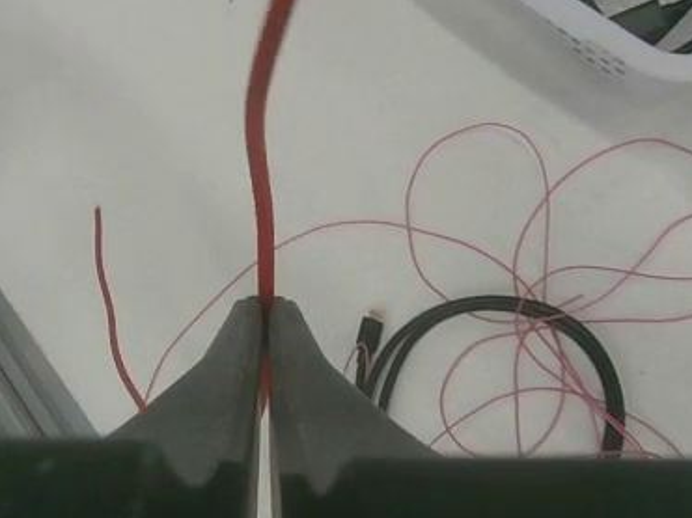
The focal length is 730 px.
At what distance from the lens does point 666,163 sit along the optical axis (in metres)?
0.443

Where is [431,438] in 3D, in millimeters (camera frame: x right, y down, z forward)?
(46, 99, 412)

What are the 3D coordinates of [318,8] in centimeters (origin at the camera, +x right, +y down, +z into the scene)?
(-2.1, -18.3, 52.7)

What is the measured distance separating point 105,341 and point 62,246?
8.3 centimetres

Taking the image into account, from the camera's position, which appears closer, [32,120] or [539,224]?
[539,224]

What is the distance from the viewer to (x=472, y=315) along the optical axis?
43.1 cm

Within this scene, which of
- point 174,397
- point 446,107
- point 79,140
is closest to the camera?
point 174,397

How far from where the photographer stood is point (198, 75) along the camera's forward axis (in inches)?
20.76

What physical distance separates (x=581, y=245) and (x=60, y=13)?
444 mm

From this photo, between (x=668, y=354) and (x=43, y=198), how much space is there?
421 mm

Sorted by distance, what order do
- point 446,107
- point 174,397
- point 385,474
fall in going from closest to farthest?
1. point 385,474
2. point 174,397
3. point 446,107

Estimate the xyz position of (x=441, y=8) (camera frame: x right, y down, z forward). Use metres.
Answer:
(0.065, -0.173, 0.507)

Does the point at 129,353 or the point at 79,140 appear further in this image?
the point at 79,140

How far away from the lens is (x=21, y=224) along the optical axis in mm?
514

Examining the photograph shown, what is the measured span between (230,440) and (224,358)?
3.1 centimetres

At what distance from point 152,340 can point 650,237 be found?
0.305 meters

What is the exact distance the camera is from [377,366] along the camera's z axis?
16.70 inches

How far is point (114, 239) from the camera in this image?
1.618ft

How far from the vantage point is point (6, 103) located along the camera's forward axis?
1.830ft

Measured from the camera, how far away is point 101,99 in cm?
53.9

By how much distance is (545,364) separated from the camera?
415mm

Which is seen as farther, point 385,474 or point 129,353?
point 129,353

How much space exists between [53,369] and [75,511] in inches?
18.79
